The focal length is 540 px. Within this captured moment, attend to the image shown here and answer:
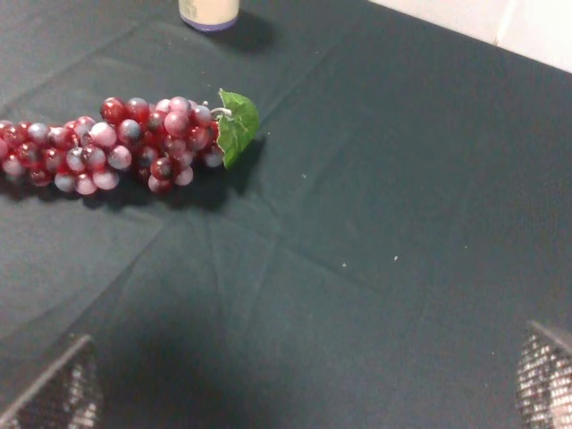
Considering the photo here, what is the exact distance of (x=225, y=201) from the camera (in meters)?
0.461

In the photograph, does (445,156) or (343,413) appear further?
(445,156)

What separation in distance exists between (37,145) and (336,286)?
26.6 centimetres

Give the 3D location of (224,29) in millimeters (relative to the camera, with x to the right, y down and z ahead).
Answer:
(-70, -207, 609)

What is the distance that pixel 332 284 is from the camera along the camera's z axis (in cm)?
41.8

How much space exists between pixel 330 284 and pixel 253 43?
1.010 feet

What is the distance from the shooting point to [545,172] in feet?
1.655

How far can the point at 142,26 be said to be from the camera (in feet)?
1.978

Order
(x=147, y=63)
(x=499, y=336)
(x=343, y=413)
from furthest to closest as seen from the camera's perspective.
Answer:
1. (x=147, y=63)
2. (x=499, y=336)
3. (x=343, y=413)

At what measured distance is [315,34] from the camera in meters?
0.612

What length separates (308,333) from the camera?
0.393m

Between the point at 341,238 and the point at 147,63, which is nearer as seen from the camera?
the point at 341,238

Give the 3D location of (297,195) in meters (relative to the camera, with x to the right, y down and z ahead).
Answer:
(0.008, -0.017, 0.470)

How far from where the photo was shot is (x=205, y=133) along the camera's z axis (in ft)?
1.447

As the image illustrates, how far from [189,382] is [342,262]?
0.483 ft

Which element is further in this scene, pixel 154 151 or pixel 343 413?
pixel 154 151

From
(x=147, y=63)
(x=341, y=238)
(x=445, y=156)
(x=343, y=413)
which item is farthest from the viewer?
(x=147, y=63)

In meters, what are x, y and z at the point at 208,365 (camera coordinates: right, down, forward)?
(-0.054, 0.103, 0.374)

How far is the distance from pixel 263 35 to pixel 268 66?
0.055 meters

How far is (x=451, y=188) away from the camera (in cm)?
48.6

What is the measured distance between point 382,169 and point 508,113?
0.158m

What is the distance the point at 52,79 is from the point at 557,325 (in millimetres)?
500

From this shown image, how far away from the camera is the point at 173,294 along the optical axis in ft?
1.330
